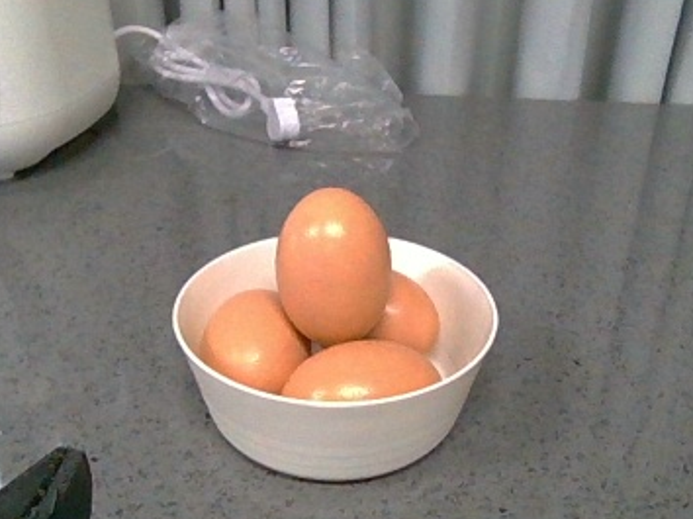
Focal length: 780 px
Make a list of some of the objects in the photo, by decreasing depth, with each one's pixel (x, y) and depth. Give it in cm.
1. white cable: [231, 93]; 61.5 cm
2. clear plastic bag: [243, 79]; 61.3 cm
3. brown egg: [410, 318]; 30.7 cm
4. brown egg: [249, 339]; 28.1 cm
5. brown egg: [333, 259]; 26.9 cm
6. brown egg: [369, 369]; 26.0 cm
7. white bowl: [308, 439]; 25.3 cm

